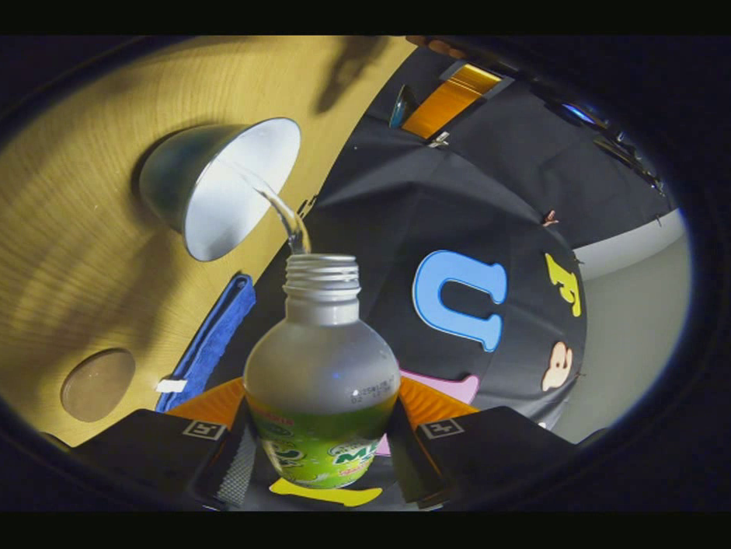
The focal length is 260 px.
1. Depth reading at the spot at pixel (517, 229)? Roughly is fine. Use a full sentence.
The spot at pixel (517, 229) lies at roughly 0.59 m from the camera.
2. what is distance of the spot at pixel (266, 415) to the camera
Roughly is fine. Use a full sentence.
Along the camera's viewing axis, the spot at pixel (266, 415) is 0.07 m out.
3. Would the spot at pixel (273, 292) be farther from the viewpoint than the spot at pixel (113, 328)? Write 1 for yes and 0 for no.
1
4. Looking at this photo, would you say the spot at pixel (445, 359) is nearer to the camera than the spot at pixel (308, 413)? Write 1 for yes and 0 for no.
0
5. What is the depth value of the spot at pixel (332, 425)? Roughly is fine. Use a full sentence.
The distance from the camera to the spot at pixel (332, 425) is 0.07 m.
